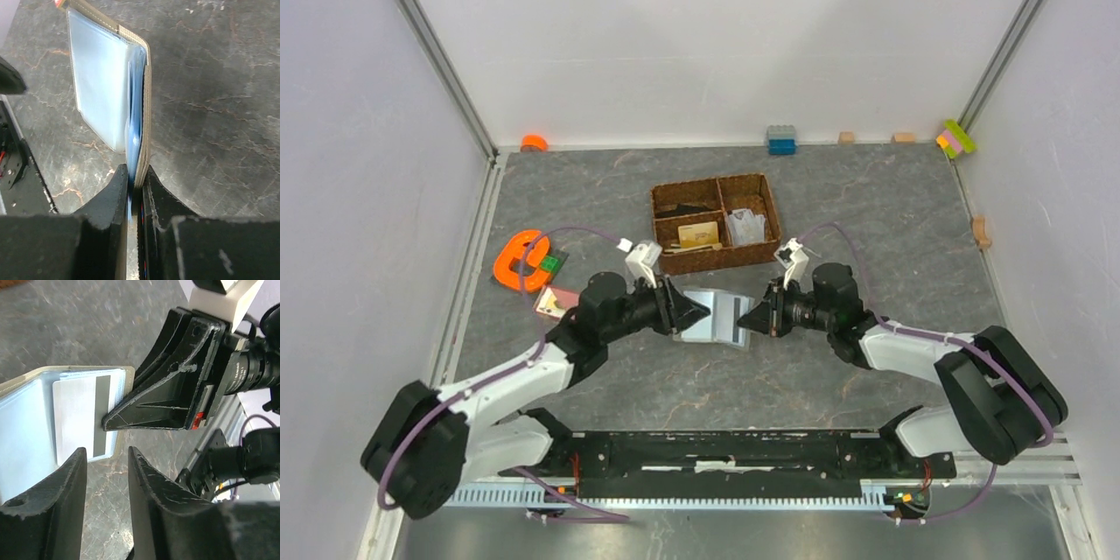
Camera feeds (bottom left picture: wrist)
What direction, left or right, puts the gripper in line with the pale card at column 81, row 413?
For the pale card at column 81, row 413, it's left.
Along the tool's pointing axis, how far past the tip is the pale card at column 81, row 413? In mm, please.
58 mm.
